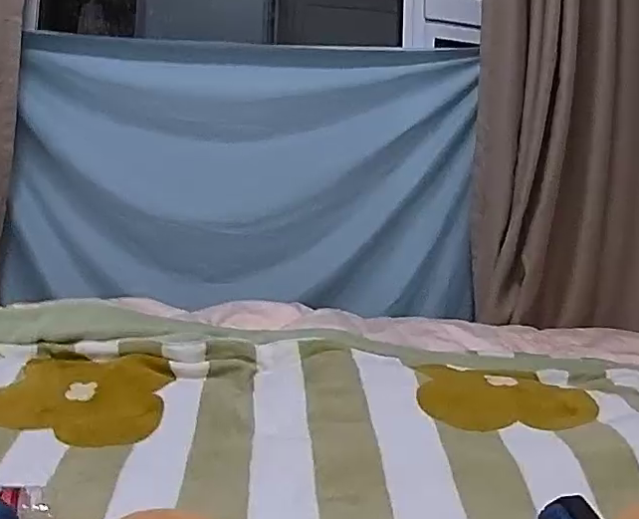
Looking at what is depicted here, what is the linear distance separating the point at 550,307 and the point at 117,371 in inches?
35.74

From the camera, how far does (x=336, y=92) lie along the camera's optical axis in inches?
51.57

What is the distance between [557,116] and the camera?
3.737 feet

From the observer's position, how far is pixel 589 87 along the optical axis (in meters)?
1.17

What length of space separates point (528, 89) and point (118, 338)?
2.956 feet

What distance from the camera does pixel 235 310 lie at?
3.579ft

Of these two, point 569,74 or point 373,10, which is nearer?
point 569,74

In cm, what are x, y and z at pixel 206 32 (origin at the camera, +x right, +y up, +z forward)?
(-25.0, 52.7, 132.9)

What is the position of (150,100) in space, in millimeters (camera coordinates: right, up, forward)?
(-360, 353, 1272)

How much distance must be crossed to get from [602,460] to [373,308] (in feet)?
2.71

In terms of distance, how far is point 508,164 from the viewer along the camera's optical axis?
1.20 meters

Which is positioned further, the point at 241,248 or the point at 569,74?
the point at 241,248

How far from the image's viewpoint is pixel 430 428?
67.7 cm

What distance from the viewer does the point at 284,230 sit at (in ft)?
4.42

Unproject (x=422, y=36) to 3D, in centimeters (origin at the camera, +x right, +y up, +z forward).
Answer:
(23.8, 51.0, 132.0)

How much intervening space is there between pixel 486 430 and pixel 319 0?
1050 mm

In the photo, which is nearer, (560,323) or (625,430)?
(625,430)

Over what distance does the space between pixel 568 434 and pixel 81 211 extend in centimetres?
109.1

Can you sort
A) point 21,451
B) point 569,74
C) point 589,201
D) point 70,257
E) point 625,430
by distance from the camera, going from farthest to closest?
point 70,257 > point 589,201 > point 569,74 > point 625,430 > point 21,451

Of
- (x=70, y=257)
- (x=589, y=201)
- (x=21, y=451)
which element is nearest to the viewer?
(x=21, y=451)

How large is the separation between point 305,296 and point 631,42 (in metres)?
0.95

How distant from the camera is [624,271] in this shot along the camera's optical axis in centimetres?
127.1

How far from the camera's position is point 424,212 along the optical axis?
4.495ft
